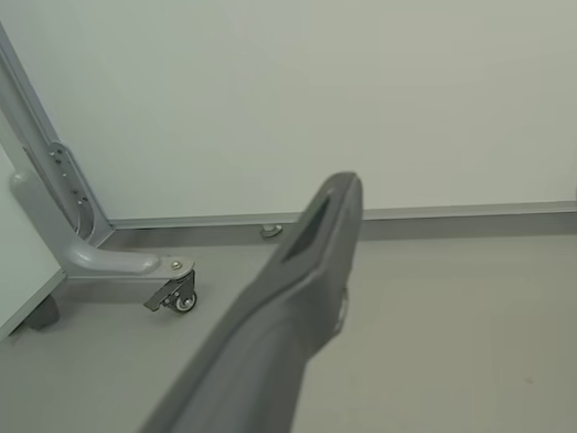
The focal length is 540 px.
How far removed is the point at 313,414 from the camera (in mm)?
668

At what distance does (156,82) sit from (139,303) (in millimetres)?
340

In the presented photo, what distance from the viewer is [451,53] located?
2.113ft

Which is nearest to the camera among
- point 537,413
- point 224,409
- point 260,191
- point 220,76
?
point 224,409

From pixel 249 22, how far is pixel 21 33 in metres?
0.342

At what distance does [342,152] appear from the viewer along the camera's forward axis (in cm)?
79.1

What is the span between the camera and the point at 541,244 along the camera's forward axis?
75.1 cm

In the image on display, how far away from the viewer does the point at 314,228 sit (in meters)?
0.104

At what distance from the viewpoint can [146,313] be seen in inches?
36.32

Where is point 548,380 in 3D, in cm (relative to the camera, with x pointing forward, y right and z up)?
(58.5, 29.0, -19.1)

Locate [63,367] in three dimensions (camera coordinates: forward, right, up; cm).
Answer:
(88.4, -29.6, -20.2)

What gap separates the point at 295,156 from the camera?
0.822 meters

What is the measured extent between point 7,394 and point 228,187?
390 mm

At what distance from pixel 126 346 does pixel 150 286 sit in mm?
86

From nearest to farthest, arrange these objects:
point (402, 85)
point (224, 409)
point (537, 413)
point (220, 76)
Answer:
point (224, 409)
point (537, 413)
point (402, 85)
point (220, 76)

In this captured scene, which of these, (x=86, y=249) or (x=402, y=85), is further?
(x=86, y=249)

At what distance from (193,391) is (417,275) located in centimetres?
74.3

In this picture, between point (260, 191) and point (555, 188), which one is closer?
point (555, 188)

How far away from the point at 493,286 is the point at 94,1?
66.0 centimetres

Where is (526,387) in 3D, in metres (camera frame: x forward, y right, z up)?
(0.589, 0.264, -0.196)

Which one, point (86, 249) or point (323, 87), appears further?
point (86, 249)

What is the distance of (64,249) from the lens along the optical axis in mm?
905

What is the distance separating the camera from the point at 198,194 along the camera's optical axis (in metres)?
0.930
